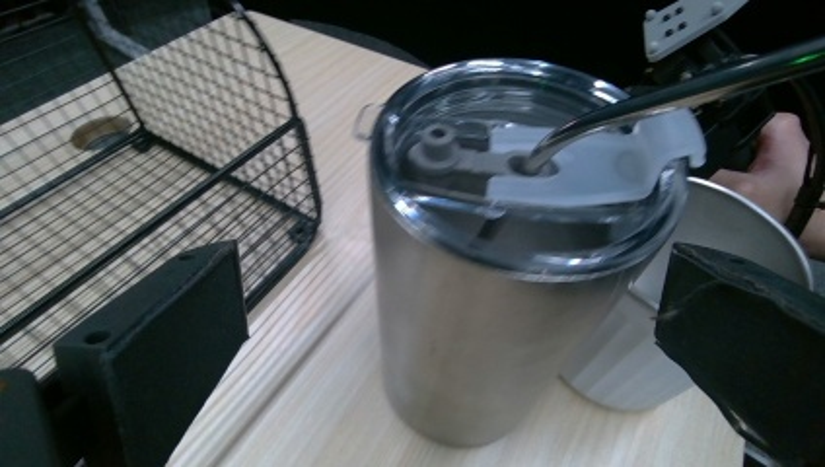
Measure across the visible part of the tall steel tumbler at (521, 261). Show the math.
Actual span ≈ 6.9 cm
Endpoints: (372, 206), (616, 297)
Span in the image = √((616 − 372)² + (297 − 206)²) = 260 px
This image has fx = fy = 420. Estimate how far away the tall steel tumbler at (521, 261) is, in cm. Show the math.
Distance from the camera = focal length × actual span / span in the image = 420 × 6.9 / 260 = 11.1 cm
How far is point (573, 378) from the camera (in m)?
0.23
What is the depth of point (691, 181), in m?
0.20
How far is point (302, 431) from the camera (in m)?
0.22
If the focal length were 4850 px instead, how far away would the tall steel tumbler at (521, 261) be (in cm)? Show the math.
Distance from the camera = focal length × actual span / span in the image = 4850 × 6.9 / 260 = 128.7 cm
